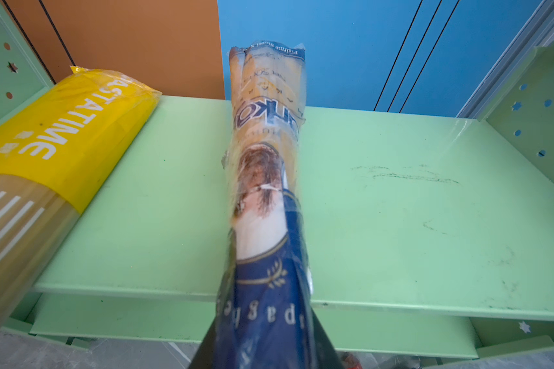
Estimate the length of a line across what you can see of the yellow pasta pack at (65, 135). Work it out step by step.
Actual size: about 7.6 cm
Edge pixels: (25, 108), (113, 168)
Apparent size = sqrt((113 - 25)^2 + (168 - 108)^2) = 107 px
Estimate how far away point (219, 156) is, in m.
0.187
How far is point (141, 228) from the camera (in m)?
0.141
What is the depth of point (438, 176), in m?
0.187
